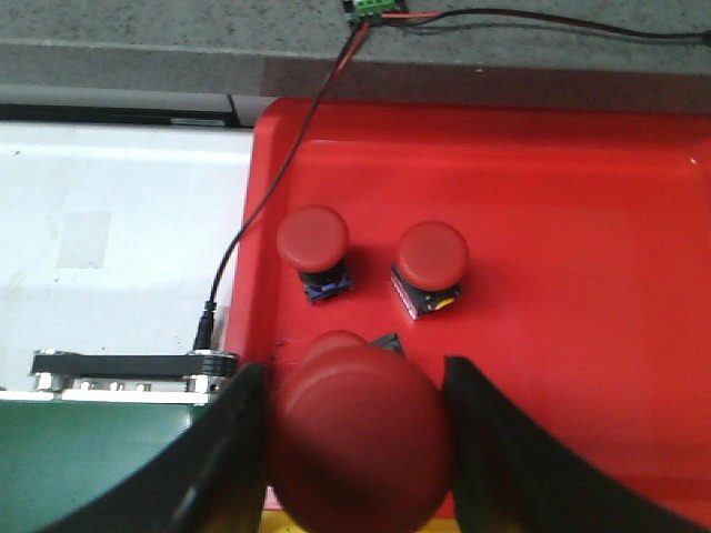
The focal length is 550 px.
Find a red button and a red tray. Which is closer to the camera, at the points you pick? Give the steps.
Red button: pixel (433, 252), depth ≈ 28.3 cm
Red tray: pixel (581, 208), depth ≈ 37.2 cm
Depths: 28.3 < 37.2
Answer: red button
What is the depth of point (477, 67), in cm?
30.5
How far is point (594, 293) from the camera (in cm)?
35.2
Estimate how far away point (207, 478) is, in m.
0.07
